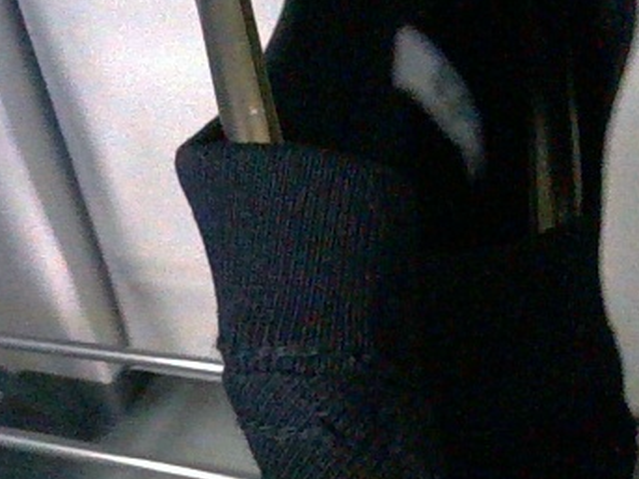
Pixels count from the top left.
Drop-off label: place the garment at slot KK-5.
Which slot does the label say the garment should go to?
The label says the garment should go to slot KK-5.
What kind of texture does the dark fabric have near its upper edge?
It has a ribbed knit texture with fine, closely spaced lines.
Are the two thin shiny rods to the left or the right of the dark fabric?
To the left
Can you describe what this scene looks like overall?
A dark, ribbed knit fabric item fills much of the view, with brownish, metallic-looking bars reaching down to it. Behind it are pale, whitish surfaces, and two thin shiny rods run across the lower left. The picture is grainy and the dark areas are hard to make out.
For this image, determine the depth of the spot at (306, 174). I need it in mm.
76
